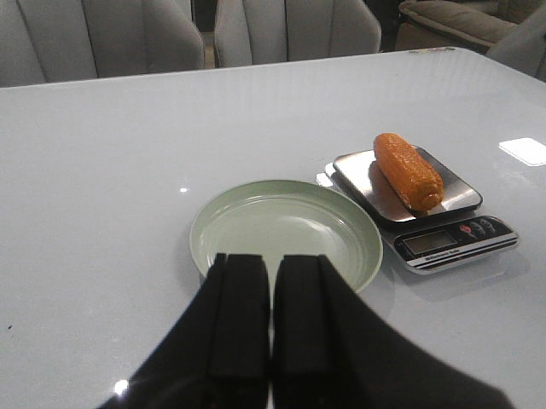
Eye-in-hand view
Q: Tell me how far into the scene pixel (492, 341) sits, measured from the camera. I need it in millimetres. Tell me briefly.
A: About 374 mm.
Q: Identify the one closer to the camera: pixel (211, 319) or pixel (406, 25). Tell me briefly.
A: Should be pixel (211, 319).
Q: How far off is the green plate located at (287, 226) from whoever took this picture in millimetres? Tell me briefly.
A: 477 mm.
